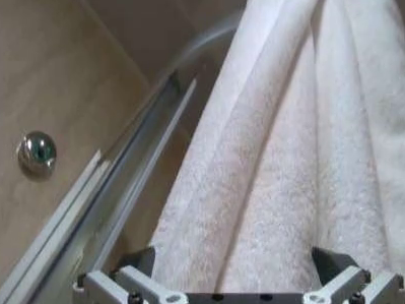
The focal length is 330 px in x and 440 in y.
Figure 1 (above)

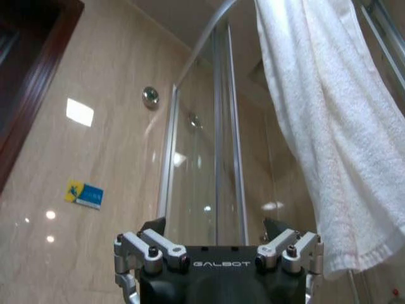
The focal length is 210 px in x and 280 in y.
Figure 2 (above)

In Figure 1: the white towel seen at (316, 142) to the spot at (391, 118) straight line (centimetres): 15
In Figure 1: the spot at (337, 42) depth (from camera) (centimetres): 40
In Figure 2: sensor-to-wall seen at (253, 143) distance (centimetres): 152
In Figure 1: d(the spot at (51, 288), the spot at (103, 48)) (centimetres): 90
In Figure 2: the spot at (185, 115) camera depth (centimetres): 112
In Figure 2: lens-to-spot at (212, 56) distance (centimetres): 90
